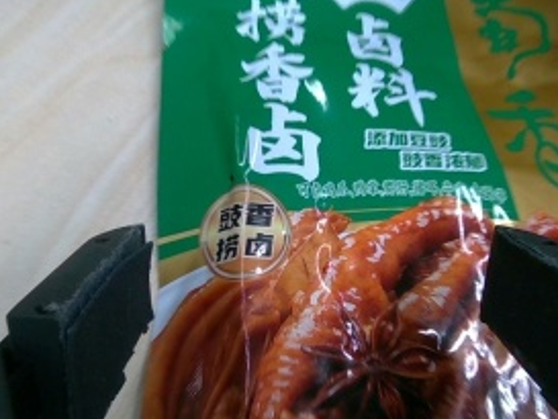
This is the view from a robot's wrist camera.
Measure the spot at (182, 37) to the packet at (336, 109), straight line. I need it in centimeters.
My estimate is 5.8 centimeters.
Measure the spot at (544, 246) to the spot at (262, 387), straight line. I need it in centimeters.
My estimate is 6.3 centimeters.
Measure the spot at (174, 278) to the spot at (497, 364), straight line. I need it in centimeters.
My estimate is 8.1 centimeters.
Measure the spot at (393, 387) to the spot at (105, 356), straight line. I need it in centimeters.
My estimate is 6.3 centimeters.
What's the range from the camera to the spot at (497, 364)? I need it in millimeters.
103 millimeters, roughly.
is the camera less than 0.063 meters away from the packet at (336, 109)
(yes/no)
no
